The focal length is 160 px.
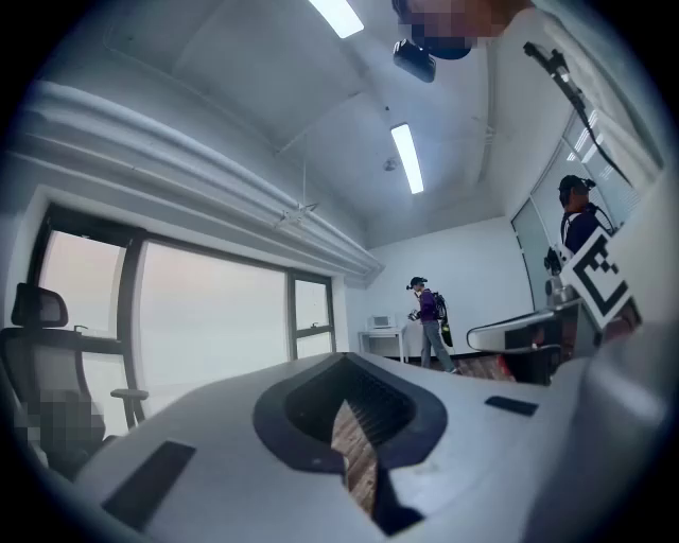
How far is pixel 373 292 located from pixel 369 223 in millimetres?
1713

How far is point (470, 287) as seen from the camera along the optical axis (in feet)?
8.092

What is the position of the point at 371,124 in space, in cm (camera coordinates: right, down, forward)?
(39.5, -192.8, 162.3)

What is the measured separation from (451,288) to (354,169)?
2.752 m

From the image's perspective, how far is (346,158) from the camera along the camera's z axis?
7.038 ft

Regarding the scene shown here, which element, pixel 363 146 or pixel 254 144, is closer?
pixel 254 144

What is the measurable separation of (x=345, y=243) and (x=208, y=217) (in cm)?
151.1

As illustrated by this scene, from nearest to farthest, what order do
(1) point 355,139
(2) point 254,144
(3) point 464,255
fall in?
(2) point 254,144 → (1) point 355,139 → (3) point 464,255

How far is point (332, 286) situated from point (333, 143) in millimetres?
2299

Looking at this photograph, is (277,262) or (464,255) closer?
(277,262)

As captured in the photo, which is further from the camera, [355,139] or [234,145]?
[355,139]

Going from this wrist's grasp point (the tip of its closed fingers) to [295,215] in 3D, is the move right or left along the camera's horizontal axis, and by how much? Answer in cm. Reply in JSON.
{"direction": "left", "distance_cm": 41.5}

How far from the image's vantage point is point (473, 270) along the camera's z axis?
2.475m

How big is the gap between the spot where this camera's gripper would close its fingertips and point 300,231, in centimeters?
167.6

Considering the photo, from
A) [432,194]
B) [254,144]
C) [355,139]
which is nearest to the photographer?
[254,144]

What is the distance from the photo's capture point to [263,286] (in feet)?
5.955

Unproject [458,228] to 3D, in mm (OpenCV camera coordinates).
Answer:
(2351, -877, 2727)

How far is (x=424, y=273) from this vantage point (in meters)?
2.976

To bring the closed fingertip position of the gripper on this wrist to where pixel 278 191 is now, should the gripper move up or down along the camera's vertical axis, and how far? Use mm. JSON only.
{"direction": "up", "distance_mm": 671}

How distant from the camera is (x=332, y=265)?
8.515ft

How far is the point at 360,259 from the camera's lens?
2800mm

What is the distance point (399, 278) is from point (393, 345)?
1.409 metres

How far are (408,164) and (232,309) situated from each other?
8.742ft

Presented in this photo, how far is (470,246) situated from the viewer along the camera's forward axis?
2561mm

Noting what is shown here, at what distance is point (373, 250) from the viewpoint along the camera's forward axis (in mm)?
3673

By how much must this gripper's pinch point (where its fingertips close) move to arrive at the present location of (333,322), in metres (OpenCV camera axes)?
(-0.145, 0.841, 2.620)

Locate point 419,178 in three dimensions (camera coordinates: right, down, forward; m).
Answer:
(1.108, -1.332, 1.949)
